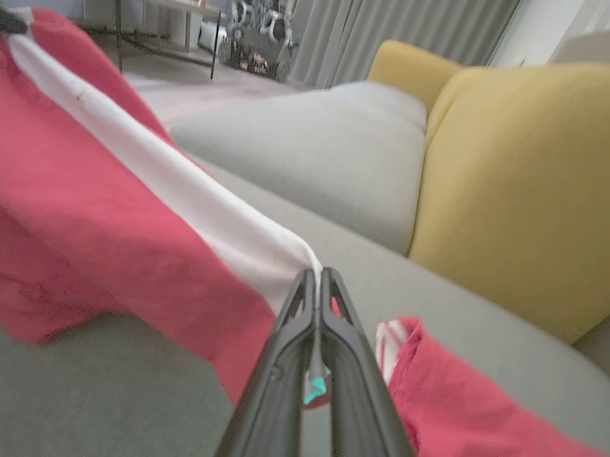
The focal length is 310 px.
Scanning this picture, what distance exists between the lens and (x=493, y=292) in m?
0.51

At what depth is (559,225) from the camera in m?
0.43

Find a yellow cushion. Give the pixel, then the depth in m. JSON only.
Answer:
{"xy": [542, 178], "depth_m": 0.417}

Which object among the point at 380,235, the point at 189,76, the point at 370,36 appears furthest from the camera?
the point at 370,36

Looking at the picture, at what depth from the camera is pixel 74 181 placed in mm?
131

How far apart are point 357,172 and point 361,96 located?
1.14 m

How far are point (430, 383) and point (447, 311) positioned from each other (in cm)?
15.9

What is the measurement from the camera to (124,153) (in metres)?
0.14

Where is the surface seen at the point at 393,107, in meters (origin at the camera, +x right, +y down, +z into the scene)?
(0.467, -0.638, 1.698)

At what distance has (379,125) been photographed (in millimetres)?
1101

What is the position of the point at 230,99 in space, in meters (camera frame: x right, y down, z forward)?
(-0.504, -0.873, 2.213)

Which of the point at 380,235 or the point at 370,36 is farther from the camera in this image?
the point at 370,36

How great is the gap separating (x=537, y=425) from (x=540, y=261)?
13.02 inches

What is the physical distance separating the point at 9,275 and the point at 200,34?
3806mm

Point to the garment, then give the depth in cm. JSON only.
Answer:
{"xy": [117, 209], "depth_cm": 12.3}

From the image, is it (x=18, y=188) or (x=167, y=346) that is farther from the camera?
(x=167, y=346)

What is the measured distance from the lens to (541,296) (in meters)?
0.48

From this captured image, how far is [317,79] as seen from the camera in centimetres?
364.1

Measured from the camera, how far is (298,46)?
330.9 centimetres
